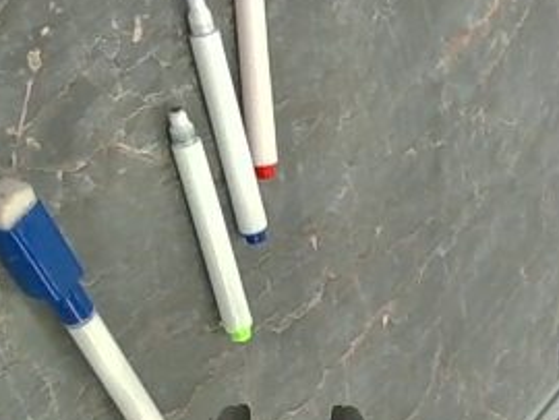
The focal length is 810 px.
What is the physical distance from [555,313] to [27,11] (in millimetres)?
520

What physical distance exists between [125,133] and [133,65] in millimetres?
19

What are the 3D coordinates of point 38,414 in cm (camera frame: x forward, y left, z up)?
(21.3, 6.4, -5.5)

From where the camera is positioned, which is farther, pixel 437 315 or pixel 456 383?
pixel 456 383

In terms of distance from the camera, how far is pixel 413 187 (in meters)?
0.39

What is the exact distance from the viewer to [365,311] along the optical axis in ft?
1.18

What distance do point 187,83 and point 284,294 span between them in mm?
93

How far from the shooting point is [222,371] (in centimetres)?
27.8

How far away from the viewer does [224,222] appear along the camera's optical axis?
27.1 centimetres

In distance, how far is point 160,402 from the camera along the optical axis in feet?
0.83

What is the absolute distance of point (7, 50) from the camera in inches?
7.79

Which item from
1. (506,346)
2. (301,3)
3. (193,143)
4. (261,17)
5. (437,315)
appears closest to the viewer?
(193,143)

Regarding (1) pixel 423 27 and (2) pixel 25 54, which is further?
(1) pixel 423 27

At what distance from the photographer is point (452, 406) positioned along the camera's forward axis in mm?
465

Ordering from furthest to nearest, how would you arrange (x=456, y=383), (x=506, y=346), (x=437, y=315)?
(x=506, y=346)
(x=456, y=383)
(x=437, y=315)

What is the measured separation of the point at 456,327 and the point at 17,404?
29.9cm

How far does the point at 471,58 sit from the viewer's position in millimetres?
427

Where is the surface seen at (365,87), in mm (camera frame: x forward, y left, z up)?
(339, -35, 49)

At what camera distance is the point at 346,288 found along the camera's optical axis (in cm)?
34.3

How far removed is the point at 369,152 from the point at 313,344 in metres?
0.09

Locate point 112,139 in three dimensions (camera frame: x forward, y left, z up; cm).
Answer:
(22.8, 4.6, 1.9)

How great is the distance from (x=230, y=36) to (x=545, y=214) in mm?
369
